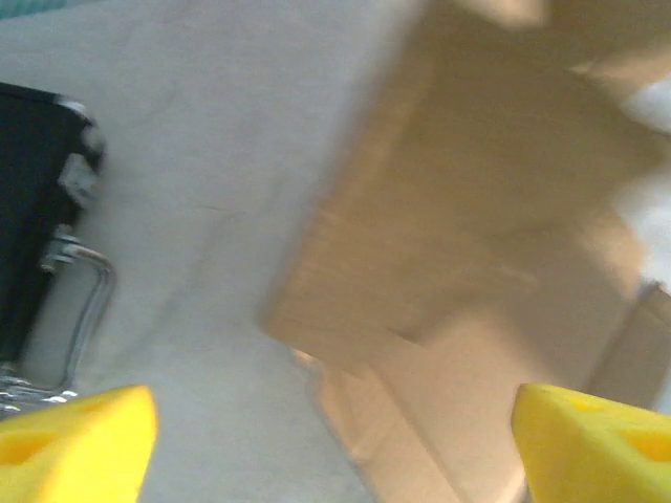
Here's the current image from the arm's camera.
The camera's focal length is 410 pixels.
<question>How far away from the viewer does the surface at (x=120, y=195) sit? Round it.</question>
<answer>33 centimetres</answer>
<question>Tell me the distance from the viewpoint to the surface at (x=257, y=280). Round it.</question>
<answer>33 centimetres</answer>
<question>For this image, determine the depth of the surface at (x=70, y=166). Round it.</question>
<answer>28 centimetres</answer>
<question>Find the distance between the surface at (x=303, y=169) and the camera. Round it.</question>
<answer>37 centimetres</answer>
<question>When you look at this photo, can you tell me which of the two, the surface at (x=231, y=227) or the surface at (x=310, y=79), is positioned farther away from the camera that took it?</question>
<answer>The surface at (x=310, y=79)</answer>
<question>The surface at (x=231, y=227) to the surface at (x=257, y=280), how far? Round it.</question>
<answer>5 centimetres</answer>
